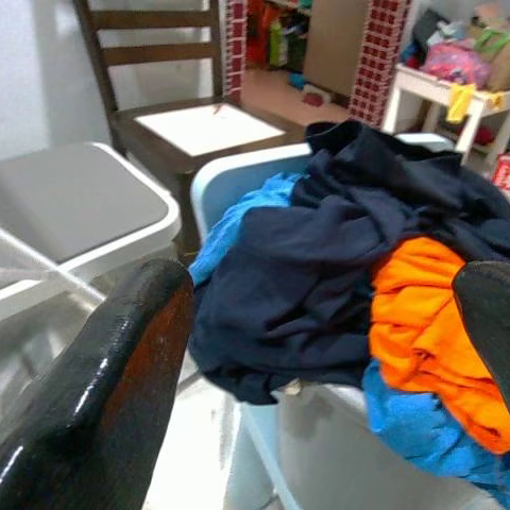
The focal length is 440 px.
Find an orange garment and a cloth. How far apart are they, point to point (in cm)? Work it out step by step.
Orange garment: pixel (421, 344), depth ~ 29.0 cm
Cloth: pixel (411, 422), depth ~ 28.7 cm
Difference across the image ~ 5.1 cm
Depth difference = 29.0 - 28.7 = 0.3 cm
Straight-line distance = sqrt(difference across the image**2 + depth difference**2) = sqrt(5.1**2 + 0.3**2) = 5.1 cm
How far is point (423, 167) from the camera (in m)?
0.432
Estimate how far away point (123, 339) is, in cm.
6.6
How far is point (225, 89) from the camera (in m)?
1.385
